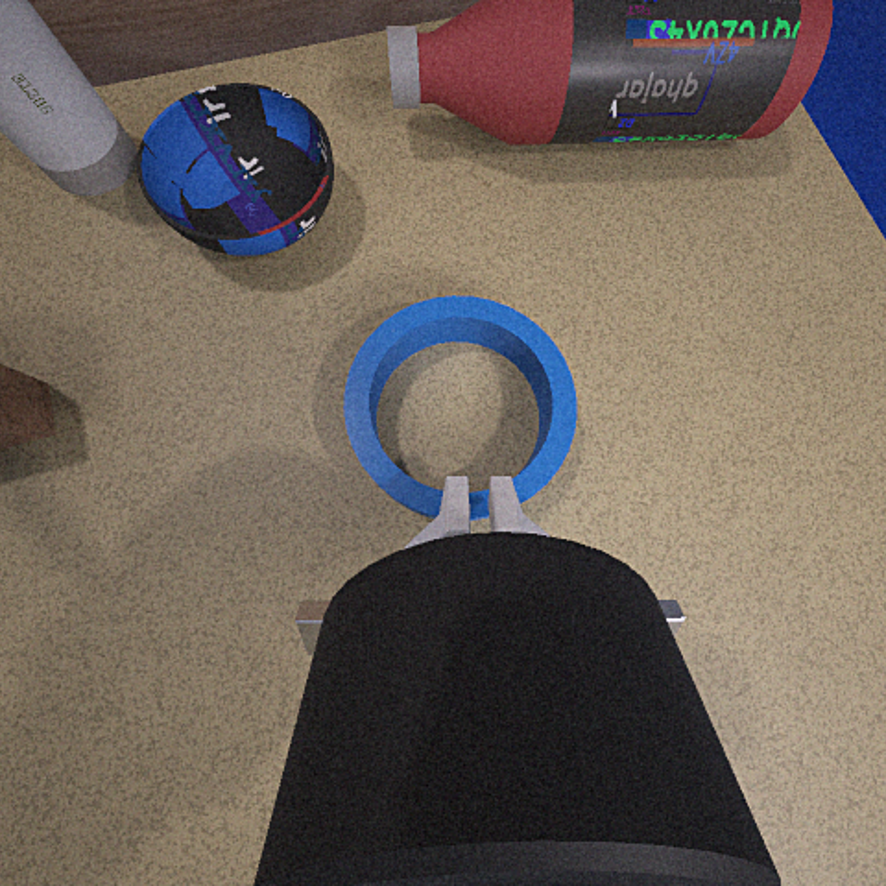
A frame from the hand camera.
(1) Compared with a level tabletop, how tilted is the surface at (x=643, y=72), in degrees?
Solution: 58°.
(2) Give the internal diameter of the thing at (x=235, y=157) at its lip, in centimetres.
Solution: 8.0 centimeters.
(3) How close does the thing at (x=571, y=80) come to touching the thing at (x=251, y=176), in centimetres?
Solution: 3.6 centimeters.
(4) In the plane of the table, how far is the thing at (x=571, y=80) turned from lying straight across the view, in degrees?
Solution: 4°.
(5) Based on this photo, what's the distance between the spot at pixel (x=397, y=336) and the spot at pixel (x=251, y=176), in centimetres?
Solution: 12.8 centimeters.
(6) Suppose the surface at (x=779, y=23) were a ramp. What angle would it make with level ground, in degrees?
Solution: 27°.
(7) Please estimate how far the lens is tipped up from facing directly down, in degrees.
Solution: 13°.
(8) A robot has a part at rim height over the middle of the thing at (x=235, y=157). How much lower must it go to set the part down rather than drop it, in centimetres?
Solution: 2.7 centimeters.
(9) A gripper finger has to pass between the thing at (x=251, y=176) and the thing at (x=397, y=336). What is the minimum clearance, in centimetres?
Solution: 5.9 centimeters.
